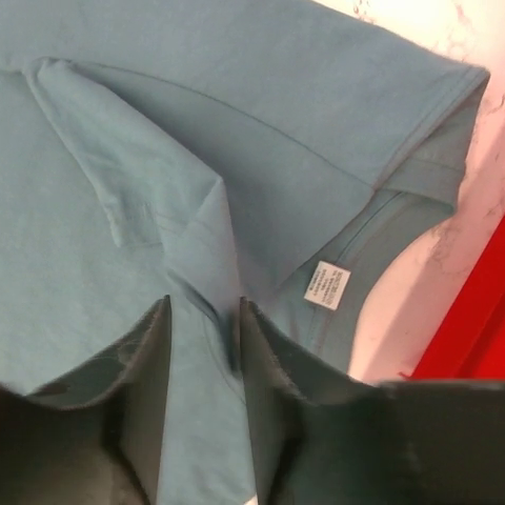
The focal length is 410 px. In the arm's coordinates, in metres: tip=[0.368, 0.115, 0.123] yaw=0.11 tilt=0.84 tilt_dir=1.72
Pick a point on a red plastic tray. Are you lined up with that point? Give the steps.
Red plastic tray: at (492, 334)
Spot straight below the gripper: (206, 303)
Error right in the image ≈ 0.131 m
Error up in the image ≈ -0.018 m
Image right, in the arm's axes = (cos(yaw), sin(yaw)) = (cos(0.11), sin(0.11)) = (0.994, 0.110)
Image up, in the arm's axes = (-sin(yaw), cos(yaw)) = (-0.110, 0.994)
Move = error right × image right + error up × image up = 0.131 × (0.994, 0.110) + (-0.018) × (-0.110, 0.994) = (0.132, -0.003) m
New position = tip + move = (0.368, 0.115) + (0.132, -0.003) = (0.500, 0.112) m
Length of the move = √(0.132² + (-0.003)²) = 0.132 m
Lined up (within 0.02 m)? 0.132 ≥ 0.02, so no
